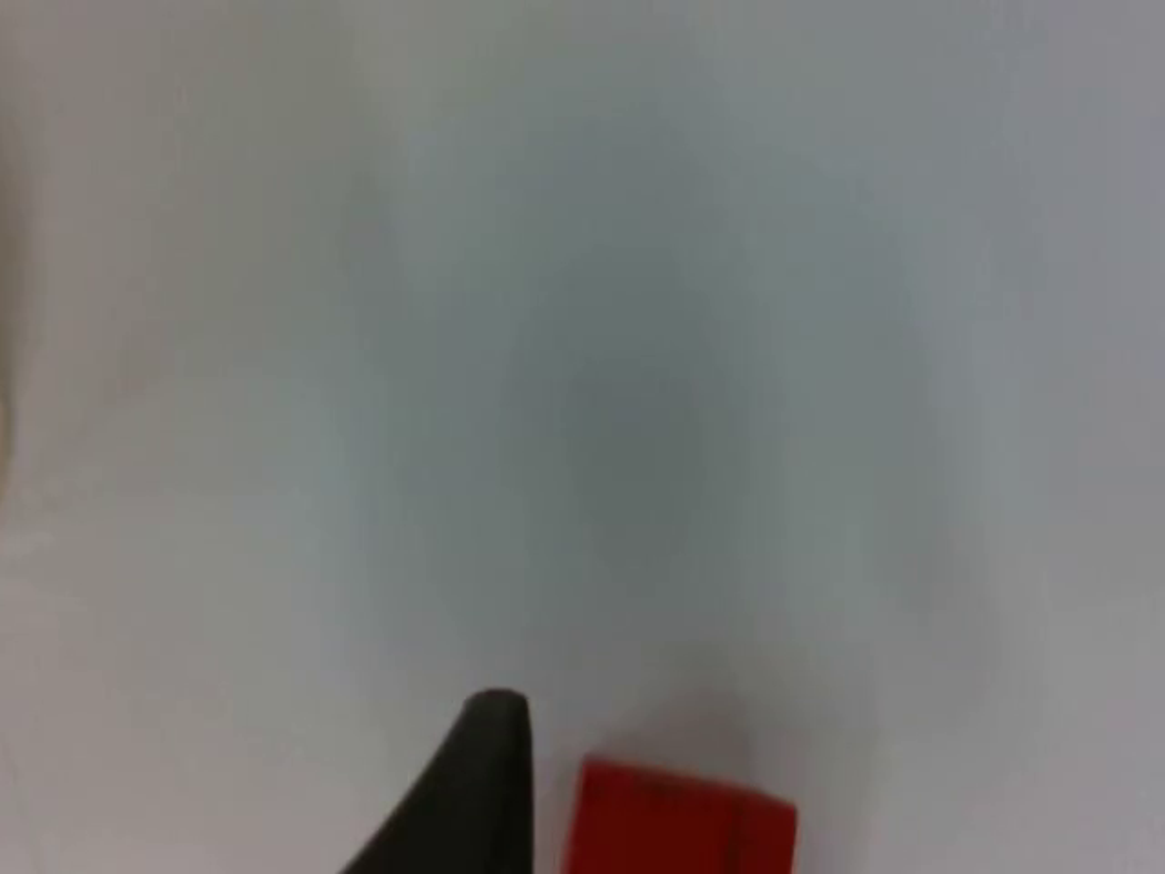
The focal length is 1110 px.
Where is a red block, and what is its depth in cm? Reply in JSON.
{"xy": [683, 831], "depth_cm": 24.9}
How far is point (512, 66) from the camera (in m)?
0.366
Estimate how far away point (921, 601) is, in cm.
30.6
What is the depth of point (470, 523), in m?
0.313
